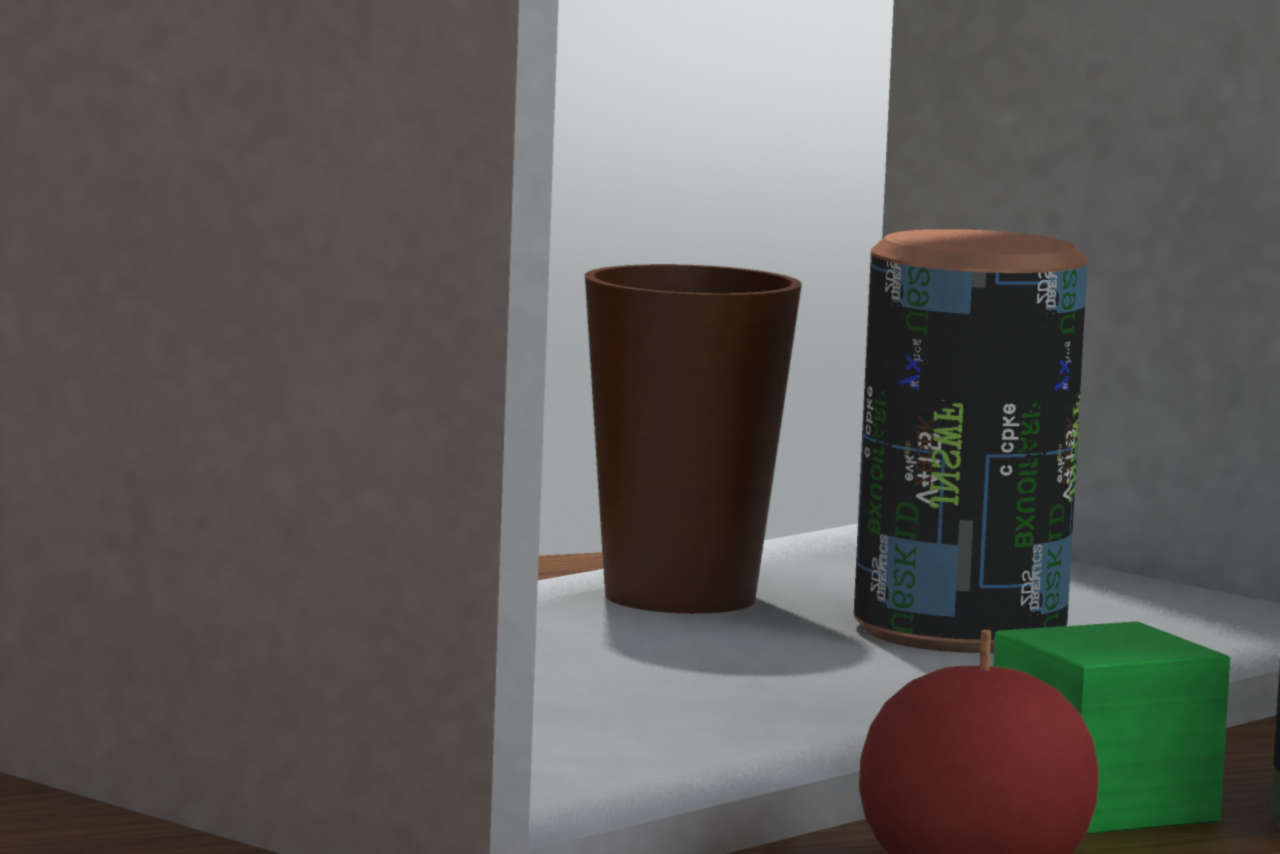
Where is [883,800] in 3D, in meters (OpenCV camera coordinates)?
(0.062, 0.094, 1.167)

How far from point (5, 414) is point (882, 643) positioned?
30.1 cm

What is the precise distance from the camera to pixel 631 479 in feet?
4.71

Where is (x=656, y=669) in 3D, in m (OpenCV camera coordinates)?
(0.005, 0.072, 1.360)

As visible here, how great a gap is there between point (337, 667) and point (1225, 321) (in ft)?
1.42

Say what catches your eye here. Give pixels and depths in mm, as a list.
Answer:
- can [968,436]: 1385 mm
- cube [1137,715]: 1244 mm

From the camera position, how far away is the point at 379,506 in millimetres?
1154

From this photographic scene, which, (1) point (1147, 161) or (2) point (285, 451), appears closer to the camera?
(2) point (285, 451)

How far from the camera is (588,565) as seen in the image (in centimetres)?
158.0

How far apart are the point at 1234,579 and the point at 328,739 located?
0.43m

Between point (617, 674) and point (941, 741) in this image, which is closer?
point (941, 741)

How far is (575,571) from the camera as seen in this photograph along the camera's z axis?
1.57 meters

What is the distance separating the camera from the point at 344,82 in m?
1.15

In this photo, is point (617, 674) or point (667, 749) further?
point (617, 674)

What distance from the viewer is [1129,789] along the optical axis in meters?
1.25

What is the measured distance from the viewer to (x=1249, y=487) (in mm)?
1496

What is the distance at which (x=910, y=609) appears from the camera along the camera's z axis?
4.588 ft

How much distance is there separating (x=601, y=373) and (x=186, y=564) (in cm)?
26.0
